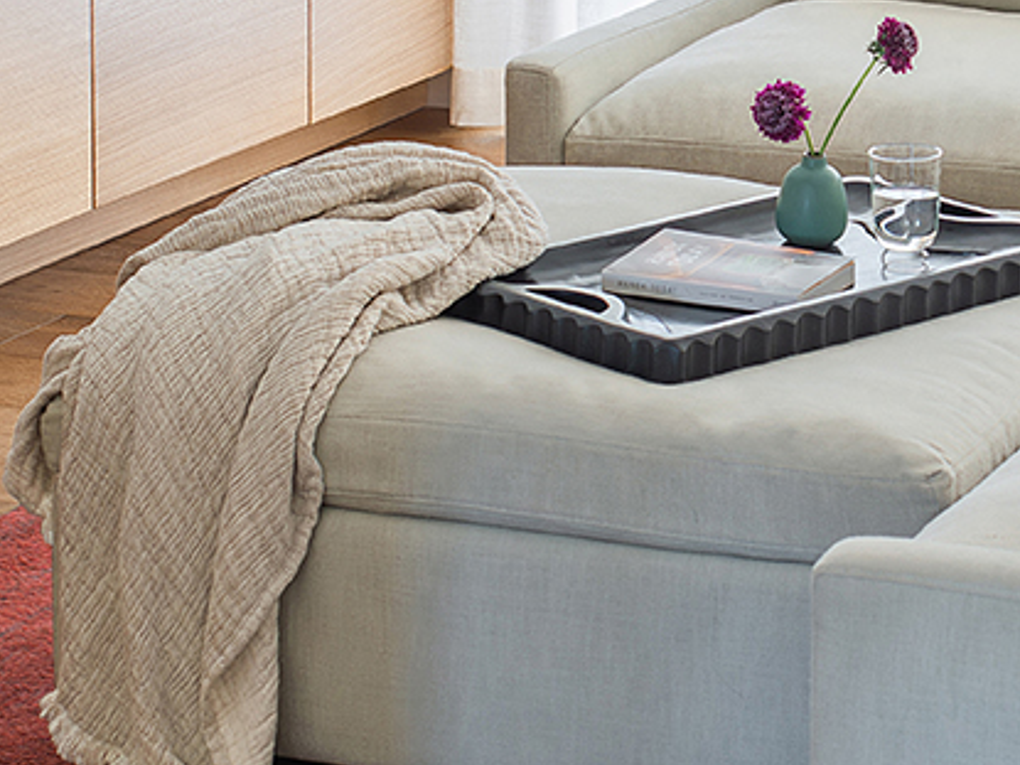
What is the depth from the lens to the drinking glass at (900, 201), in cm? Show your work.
Opposite edges: (898, 144), (898, 272)
Physical size across the view ≈ 14.0 cm
Apparent size = 272 - 144 = 128 px
Focal length ≈ 3210 px
Distance from the camera = focal length * physical size / apparent size = 3210 * 14.0 / 128 = 351.1 cm
